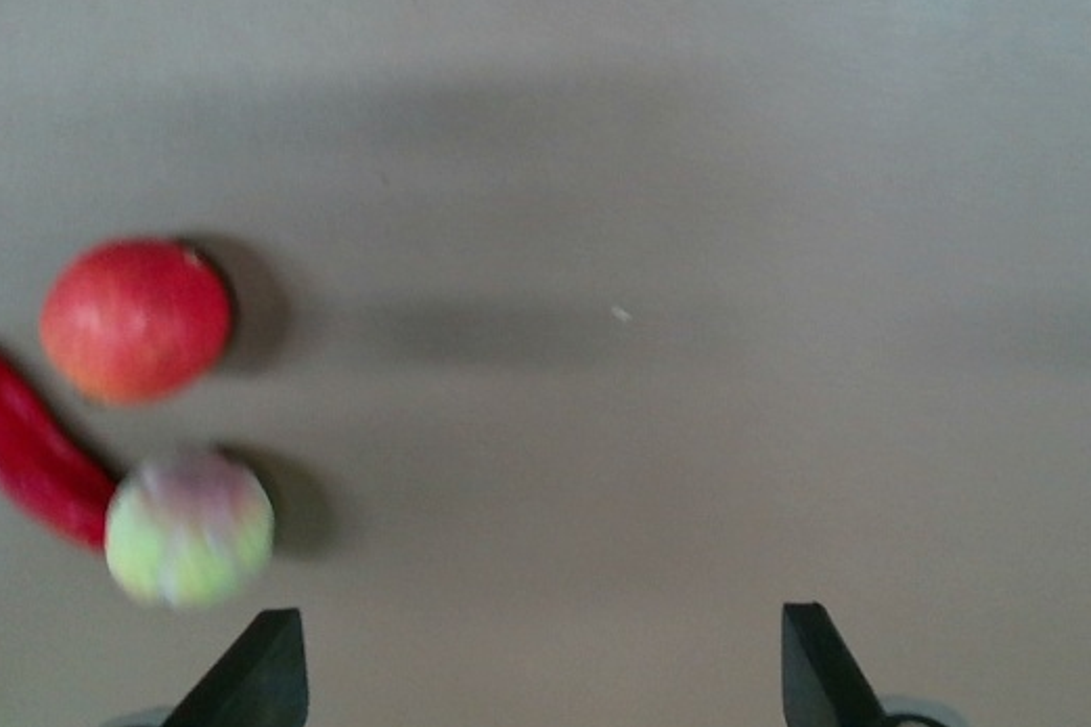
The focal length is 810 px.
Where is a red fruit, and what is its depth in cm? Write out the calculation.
Position in the image: (135, 321)
Endpoints: (72, 384), (203, 254)
Apparent size = √((203 − 72)² + (384 − 254)²) = 185 px
Real size ≈ 8.2 cm
Distance from the camera = focal length × real size / apparent size = 810 × 8.2 / 185 = 35.9 cm
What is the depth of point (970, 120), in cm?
33.7
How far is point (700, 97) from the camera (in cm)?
34.9
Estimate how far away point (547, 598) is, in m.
0.45
